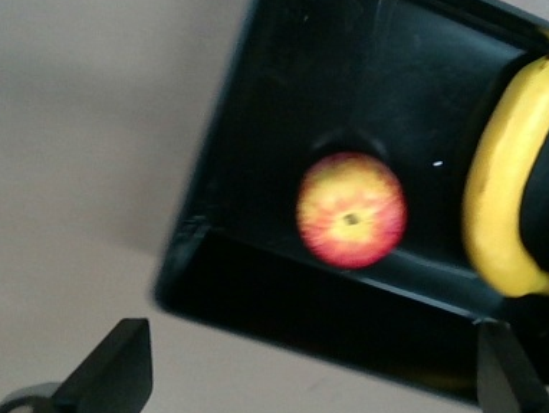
Rotating the image by a full turn, which half holds the banana, right or left?
=> right
Is the apple's center x pixel coordinate less than the banana's?
=> yes
If you swept your eyes down from the top edge of the picture, which of the apple or the banana would you come to first?
=> the banana
